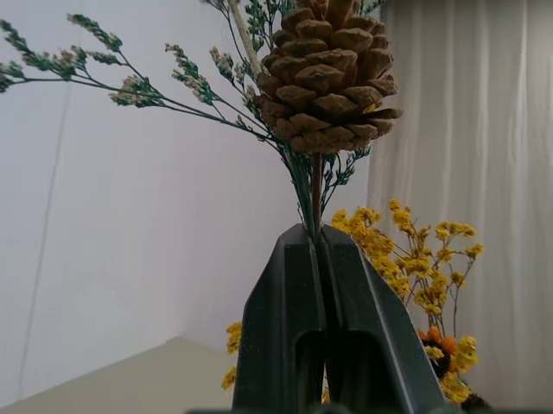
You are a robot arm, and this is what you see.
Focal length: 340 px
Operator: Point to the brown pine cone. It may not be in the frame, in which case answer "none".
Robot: column 327, row 72
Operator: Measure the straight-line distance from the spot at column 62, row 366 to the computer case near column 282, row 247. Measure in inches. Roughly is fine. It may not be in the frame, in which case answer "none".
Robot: none
